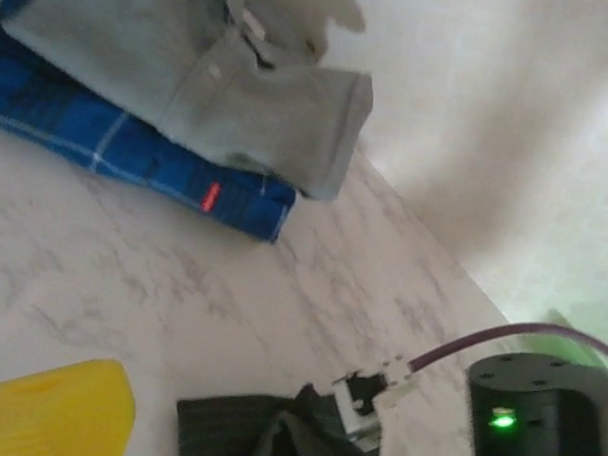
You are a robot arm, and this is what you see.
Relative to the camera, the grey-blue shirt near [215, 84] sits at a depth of 42.6cm.
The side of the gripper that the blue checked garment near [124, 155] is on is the left.
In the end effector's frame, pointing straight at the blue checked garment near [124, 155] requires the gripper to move down.
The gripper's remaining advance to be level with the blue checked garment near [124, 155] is 31.9cm.
